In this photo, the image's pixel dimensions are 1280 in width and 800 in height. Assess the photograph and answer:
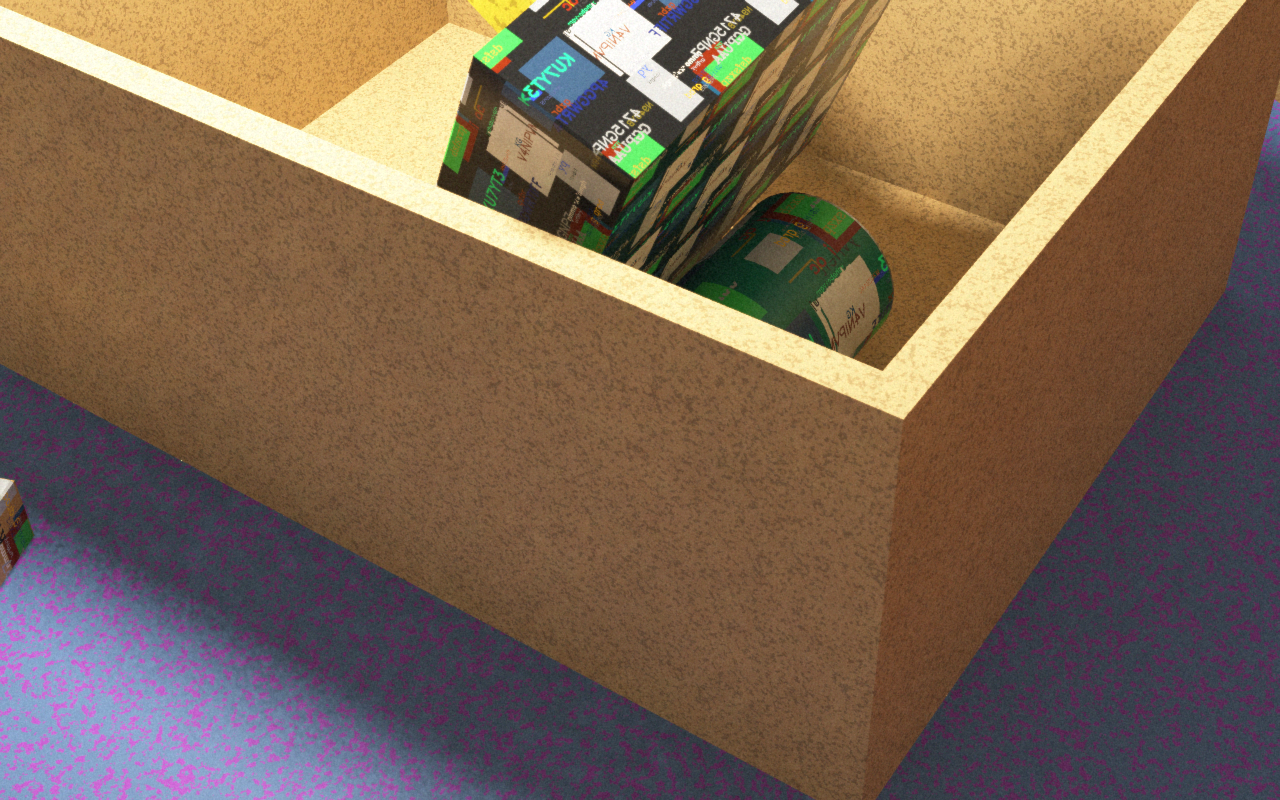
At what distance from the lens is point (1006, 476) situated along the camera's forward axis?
1.795 ft

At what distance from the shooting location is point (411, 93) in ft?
2.77

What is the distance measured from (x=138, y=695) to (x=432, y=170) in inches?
11.49

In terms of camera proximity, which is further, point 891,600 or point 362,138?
point 362,138

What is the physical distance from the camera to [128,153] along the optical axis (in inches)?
22.48

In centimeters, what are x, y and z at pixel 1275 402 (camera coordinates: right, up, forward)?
(23.9, -0.1, 68.7)

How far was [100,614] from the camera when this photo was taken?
24.51 inches

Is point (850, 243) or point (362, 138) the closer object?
point (850, 243)

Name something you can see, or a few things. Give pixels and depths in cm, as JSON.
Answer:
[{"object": "box", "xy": [648, 116], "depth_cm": 49.4}]

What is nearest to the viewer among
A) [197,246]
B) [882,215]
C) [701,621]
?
[701,621]

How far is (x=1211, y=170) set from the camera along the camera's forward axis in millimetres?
627

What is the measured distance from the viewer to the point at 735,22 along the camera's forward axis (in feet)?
1.71

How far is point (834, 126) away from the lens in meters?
0.79

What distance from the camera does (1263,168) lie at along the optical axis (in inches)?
31.26

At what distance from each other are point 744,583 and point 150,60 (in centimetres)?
36.1

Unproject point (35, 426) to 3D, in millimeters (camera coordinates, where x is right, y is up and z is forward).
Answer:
(-228, -10, 691)

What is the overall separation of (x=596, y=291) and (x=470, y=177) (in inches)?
2.71

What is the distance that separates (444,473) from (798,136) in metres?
0.21
